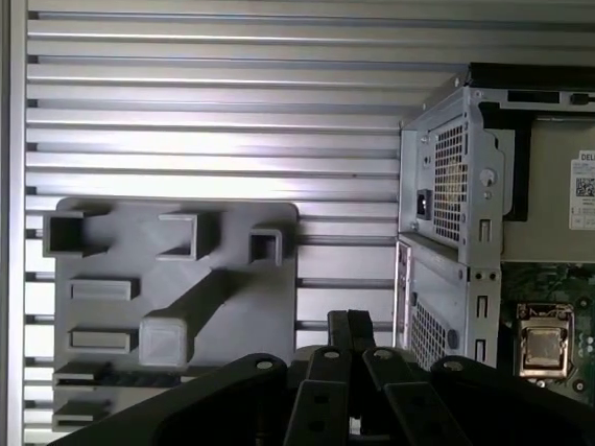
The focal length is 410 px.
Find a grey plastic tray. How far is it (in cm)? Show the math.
Pixel: (129, 263)
Endpoints: (56, 313), (294, 313)
Apparent size = 294 - 56 = 238 px
True size ~ 21.6 cm
Distance from the camera = focal length * true size / apparent size = 410 * 21.6 / 238 = 37.2 cm
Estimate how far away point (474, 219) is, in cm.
20.4
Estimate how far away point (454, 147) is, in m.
0.27
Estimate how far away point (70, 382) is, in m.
0.35
